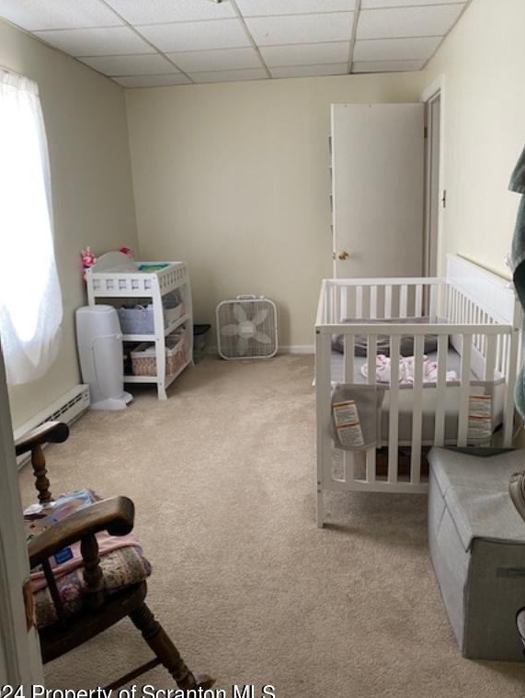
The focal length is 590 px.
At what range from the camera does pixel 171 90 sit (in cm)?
472

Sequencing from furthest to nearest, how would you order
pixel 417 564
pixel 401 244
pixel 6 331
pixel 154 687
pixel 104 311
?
pixel 401 244 > pixel 104 311 > pixel 6 331 > pixel 417 564 > pixel 154 687

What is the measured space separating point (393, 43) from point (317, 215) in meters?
1.47

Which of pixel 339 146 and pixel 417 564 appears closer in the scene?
pixel 417 564

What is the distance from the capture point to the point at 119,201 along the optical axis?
182 inches

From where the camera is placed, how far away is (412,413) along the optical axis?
2271 millimetres

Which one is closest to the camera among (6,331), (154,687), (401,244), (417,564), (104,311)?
(154,687)

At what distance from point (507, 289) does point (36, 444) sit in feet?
5.97

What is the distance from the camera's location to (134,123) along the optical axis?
4.81 meters

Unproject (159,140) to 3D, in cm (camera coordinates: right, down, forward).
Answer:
(-85, -172, 482)

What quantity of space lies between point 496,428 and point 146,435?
194cm

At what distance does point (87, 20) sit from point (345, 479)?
2.64 m

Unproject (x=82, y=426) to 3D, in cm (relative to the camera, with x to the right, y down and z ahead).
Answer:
(-109, 47, 356)

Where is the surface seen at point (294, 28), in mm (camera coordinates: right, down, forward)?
(183, -1834, 3330)

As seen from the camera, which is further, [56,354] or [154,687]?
[56,354]

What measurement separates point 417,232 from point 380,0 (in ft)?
6.19

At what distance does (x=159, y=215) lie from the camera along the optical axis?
497 cm

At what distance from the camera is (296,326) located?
16.7ft

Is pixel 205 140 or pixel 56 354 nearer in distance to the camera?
pixel 56 354

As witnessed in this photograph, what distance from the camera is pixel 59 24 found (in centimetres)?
307

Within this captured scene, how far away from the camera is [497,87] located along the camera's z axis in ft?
8.52

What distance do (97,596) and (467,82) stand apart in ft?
10.0

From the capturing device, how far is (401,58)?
413 centimetres
